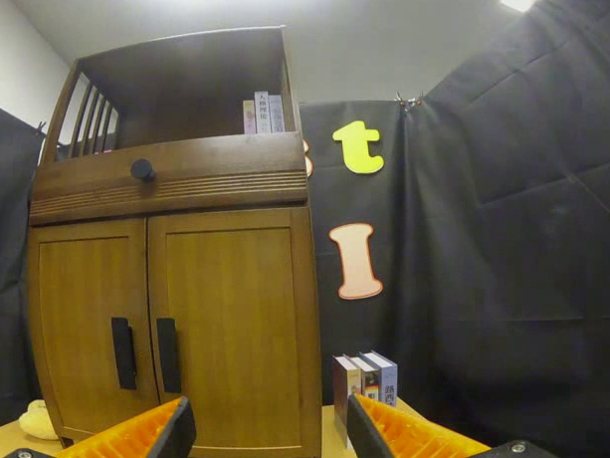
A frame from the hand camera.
camera proximity the spot at pixel (441, 120) vs the brown wooden shoe cabinet @ (173, 289): the brown wooden shoe cabinet @ (173, 289)
foreground pick, the spot at pixel (211, 52) vs the spot at pixel (292, 21): the spot at pixel (211, 52)
direct distance the brown wooden shoe cabinet @ (173, 289)–the spot at pixel (441, 120): 111.5cm
the spot at pixel (26, 227) to the spot at pixel (118, 243) dist: 126.0cm
which nearer the spot at pixel (26, 227) or the spot at pixel (43, 298): the spot at pixel (43, 298)
